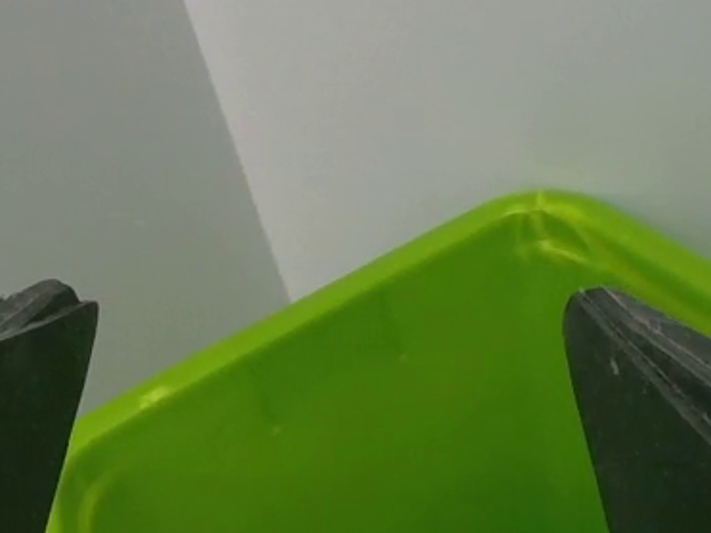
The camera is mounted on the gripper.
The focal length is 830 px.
How far into the scene is point (x=452, y=104), counting from the camera? Answer in a sentence.
=> It's about 42.3 cm away.
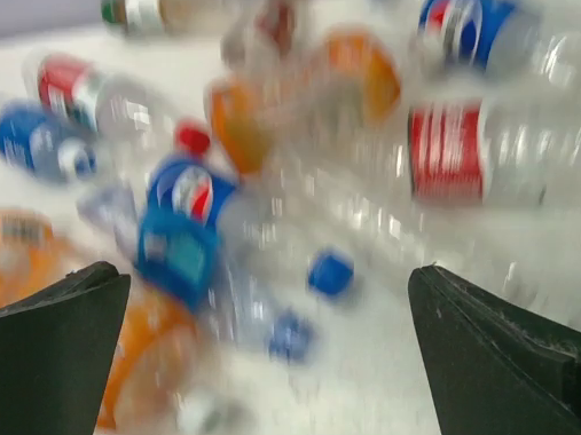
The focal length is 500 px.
How far into the scene is point (x=407, y=190), counting from the camera? Answer in a sentence.
=> It's about 34.0 cm away.
